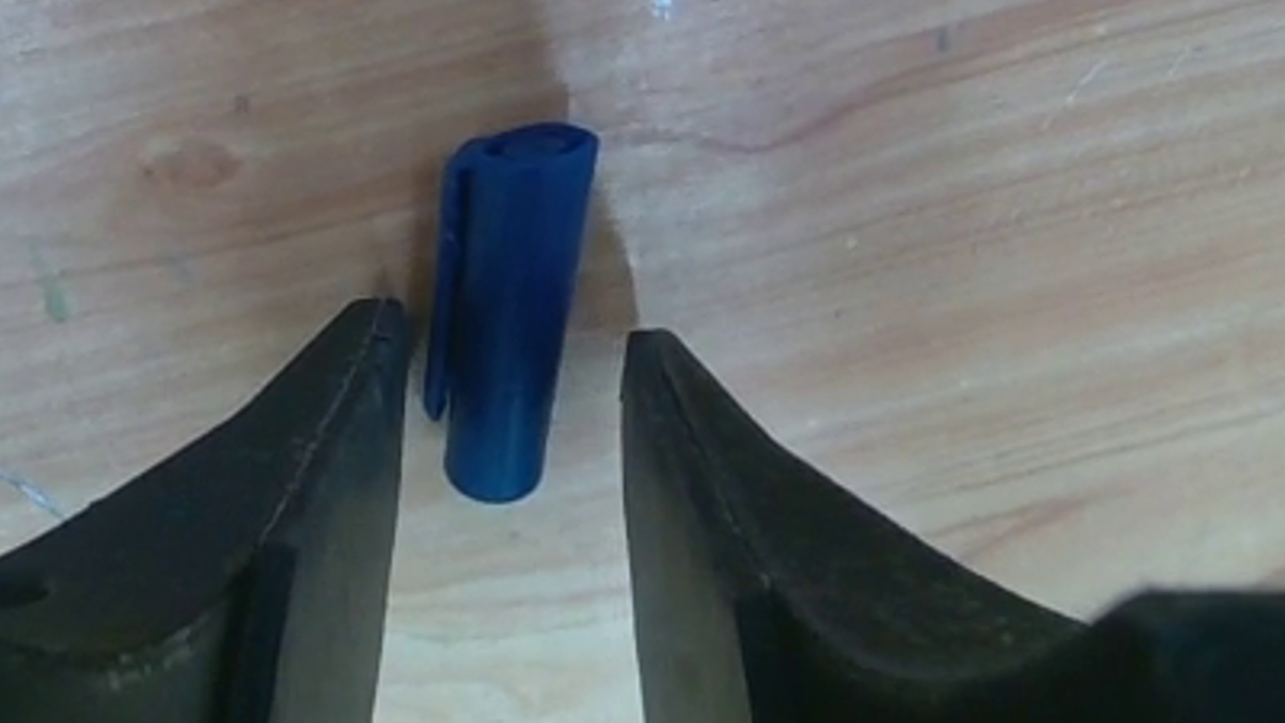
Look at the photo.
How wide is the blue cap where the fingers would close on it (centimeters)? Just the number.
1.4
